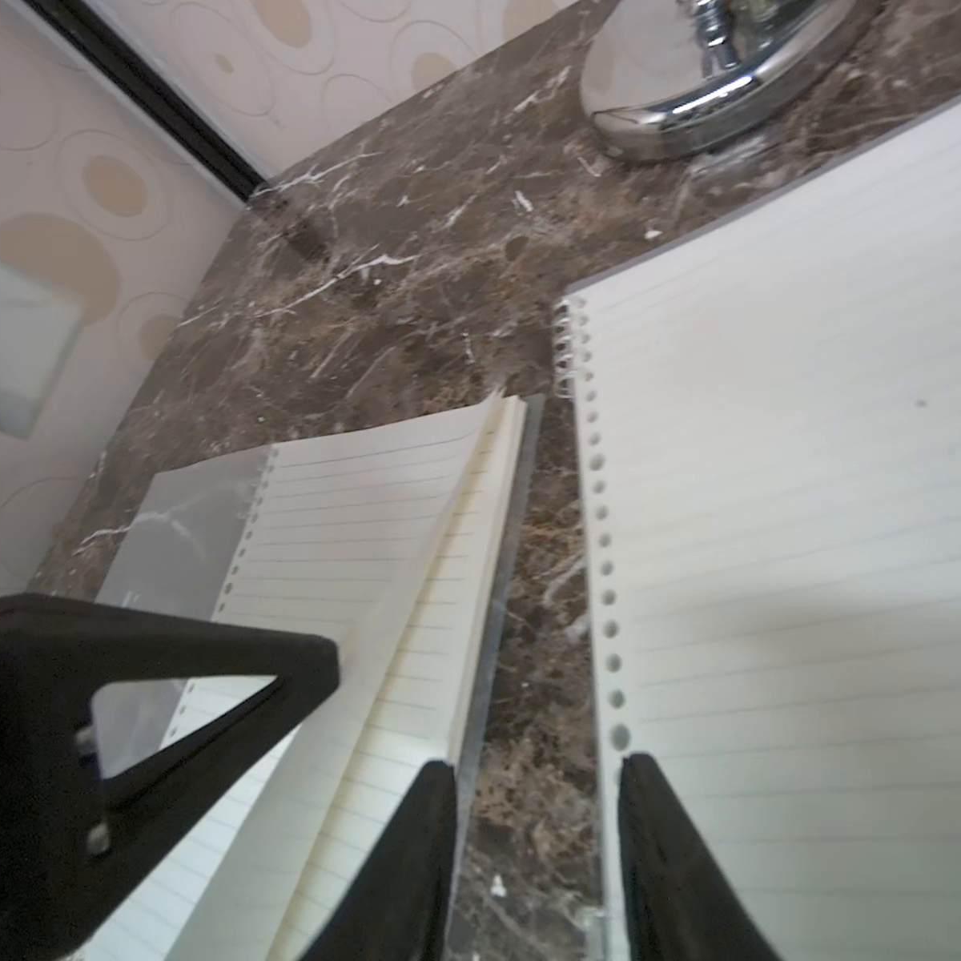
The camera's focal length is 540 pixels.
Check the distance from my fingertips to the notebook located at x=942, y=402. The gap is 13.8 centimeters.
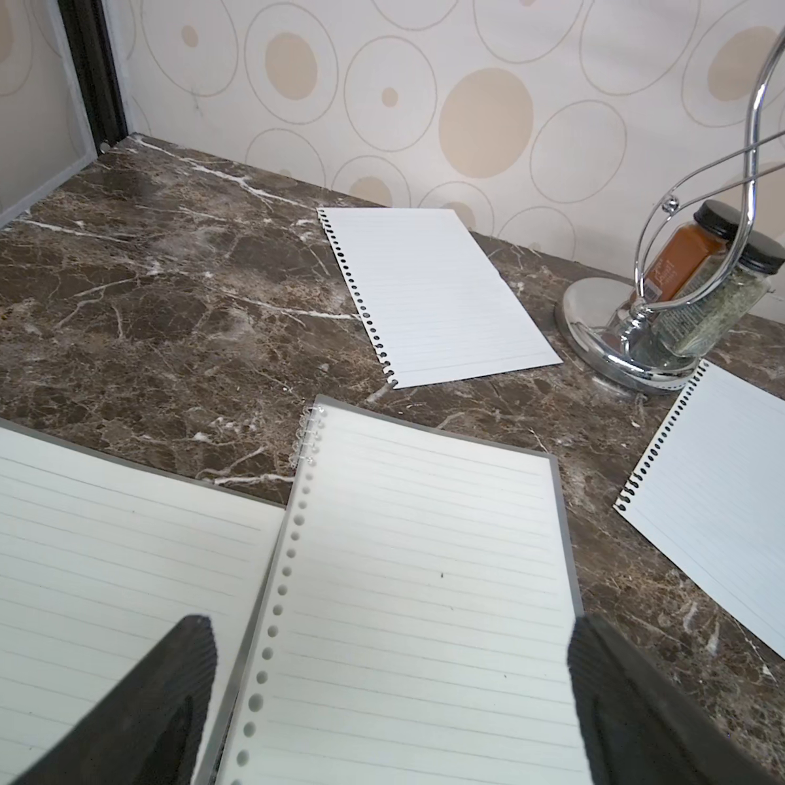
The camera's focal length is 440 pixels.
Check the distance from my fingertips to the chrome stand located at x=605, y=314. The gap is 43.0 centimeters.
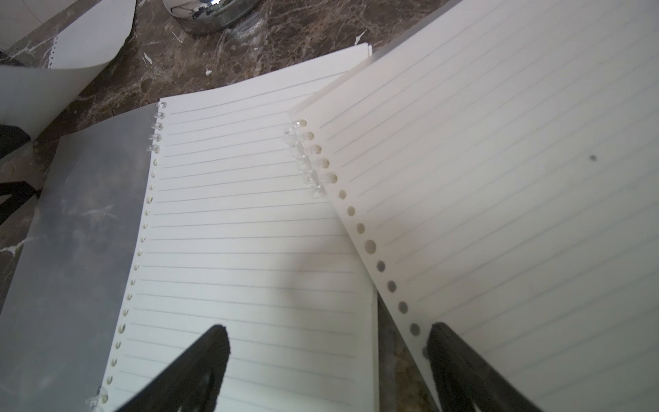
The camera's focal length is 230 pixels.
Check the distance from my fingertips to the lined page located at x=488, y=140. The gap is 11.3 centimeters.
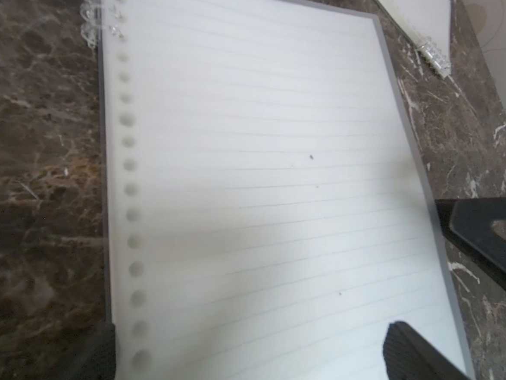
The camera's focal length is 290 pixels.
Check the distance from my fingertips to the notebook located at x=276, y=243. The gap is 5.7 centimeters.
